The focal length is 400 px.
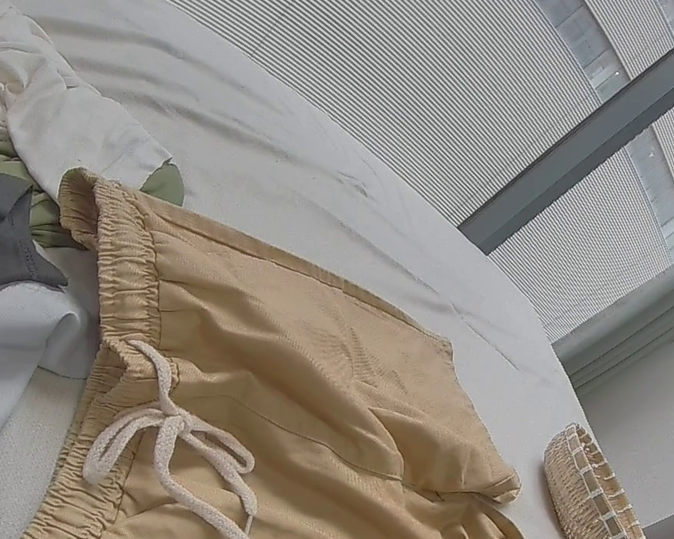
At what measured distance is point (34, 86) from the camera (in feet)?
0.822

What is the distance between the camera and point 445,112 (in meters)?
1.287

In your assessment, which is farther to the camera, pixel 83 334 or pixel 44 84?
pixel 44 84

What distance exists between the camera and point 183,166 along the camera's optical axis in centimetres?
39.2

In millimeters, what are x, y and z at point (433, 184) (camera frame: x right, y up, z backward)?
(335, 307, -1428)

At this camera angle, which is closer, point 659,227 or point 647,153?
point 647,153

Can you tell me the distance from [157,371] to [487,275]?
1.117 meters

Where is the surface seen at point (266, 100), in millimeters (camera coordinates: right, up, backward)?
(-133, 333, -774)

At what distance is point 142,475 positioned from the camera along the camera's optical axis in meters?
0.153

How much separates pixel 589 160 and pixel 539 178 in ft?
0.614

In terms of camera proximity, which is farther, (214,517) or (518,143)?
(518,143)

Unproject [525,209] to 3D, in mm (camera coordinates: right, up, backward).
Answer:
(655, 232, -1365)

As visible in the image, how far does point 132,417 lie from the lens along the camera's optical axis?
161mm

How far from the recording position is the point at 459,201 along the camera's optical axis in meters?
1.480

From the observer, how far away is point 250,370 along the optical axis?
20.6 cm

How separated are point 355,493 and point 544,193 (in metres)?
1.377

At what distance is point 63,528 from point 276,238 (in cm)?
33.0

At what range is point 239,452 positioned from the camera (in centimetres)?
19.8

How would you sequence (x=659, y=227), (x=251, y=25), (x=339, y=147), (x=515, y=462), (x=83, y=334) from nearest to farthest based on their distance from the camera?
1. (x=83, y=334)
2. (x=515, y=462)
3. (x=339, y=147)
4. (x=251, y=25)
5. (x=659, y=227)

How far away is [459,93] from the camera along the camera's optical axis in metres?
1.254

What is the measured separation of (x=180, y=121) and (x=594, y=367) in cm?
196.3

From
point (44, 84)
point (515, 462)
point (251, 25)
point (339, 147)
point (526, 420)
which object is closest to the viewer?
point (44, 84)

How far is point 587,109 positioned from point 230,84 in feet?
4.093
